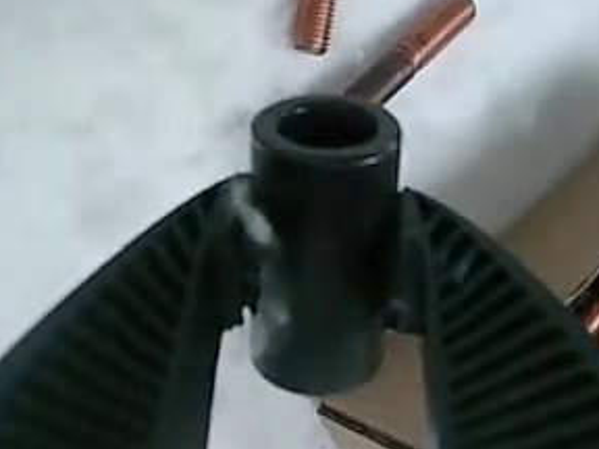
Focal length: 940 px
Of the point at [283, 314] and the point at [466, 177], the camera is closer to the point at [283, 314].
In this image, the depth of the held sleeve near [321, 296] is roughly 12.7 cm.
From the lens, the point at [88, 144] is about 24.6 cm away.
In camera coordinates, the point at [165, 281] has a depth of 11.5 cm.
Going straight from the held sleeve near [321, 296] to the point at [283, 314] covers 0.6 cm.
